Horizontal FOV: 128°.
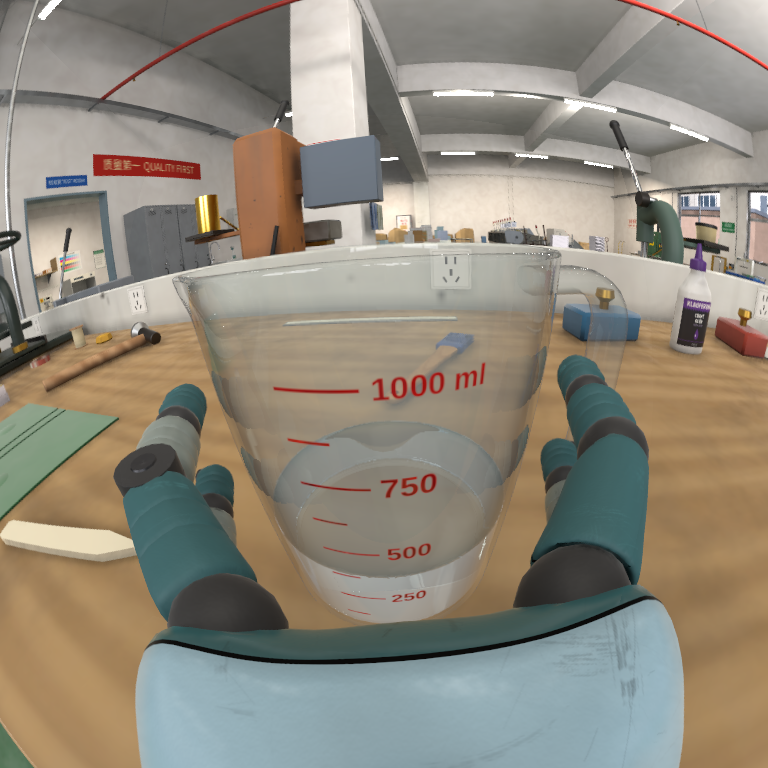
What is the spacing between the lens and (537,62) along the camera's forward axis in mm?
4140

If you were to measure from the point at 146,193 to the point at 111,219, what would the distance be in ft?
2.459

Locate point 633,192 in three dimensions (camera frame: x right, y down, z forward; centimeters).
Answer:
(1063.4, -816.2, 1024.5)

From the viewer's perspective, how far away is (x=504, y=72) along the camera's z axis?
453.4 cm

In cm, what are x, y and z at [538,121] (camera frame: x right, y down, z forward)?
(459.2, -780.2, 734.4)

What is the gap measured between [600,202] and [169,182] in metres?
16.935

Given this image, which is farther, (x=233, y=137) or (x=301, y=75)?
(x=233, y=137)

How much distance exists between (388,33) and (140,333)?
657.5cm

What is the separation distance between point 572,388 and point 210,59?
7.274 m

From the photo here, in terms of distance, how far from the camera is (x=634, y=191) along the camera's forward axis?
33.282ft

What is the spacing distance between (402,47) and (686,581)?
7.448 metres

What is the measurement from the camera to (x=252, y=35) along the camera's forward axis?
3.114 m

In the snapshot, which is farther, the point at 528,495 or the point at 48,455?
the point at 48,455

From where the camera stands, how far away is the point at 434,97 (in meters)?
6.598

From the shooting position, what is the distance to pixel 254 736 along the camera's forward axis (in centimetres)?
1.8

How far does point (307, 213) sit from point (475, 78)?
17.381ft

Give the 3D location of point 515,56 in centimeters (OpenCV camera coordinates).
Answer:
(253.0, -630.2, 407.5)

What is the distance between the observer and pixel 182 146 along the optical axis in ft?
12.437

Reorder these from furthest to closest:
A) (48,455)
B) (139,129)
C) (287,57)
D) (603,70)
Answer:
(287,57) → (603,70) → (139,129) → (48,455)

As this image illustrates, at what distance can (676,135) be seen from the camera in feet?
18.054

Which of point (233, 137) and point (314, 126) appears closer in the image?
point (314, 126)

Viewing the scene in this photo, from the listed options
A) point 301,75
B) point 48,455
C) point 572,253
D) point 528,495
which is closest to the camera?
point 528,495

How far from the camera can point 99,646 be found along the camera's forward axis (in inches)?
3.61
